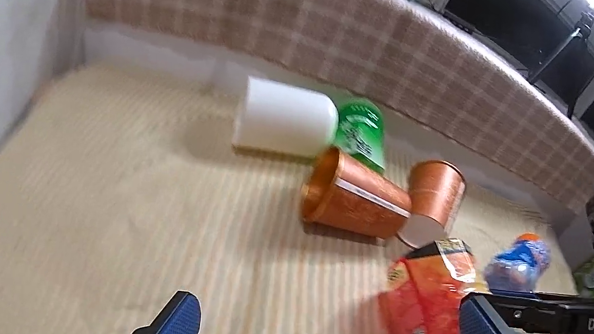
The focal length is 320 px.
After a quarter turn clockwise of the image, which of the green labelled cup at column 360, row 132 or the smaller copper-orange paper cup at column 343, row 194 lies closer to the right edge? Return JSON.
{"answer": "the green labelled cup"}

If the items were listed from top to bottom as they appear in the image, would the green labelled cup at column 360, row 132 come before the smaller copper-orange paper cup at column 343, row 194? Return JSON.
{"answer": "yes"}

